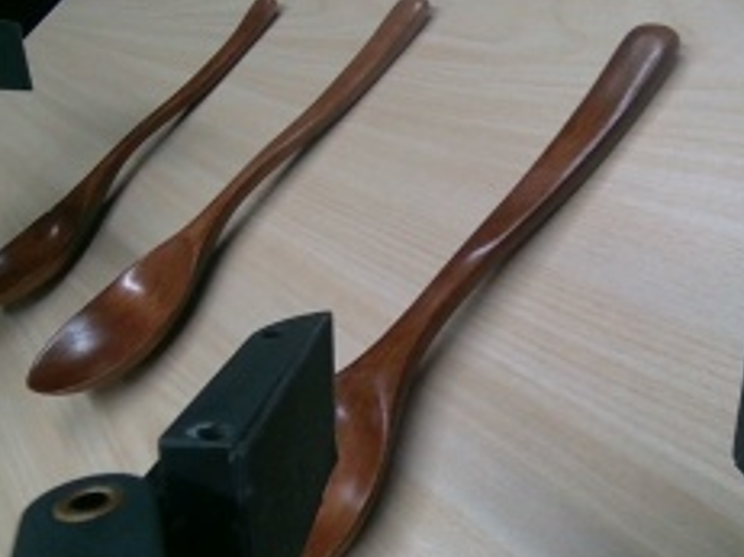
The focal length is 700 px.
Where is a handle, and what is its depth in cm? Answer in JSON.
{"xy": [613, 101], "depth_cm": 17.6}
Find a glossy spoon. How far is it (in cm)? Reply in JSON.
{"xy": [117, 330], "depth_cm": 21.9}
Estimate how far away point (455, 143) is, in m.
0.209
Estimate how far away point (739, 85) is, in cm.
16.8
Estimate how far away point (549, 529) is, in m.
0.134
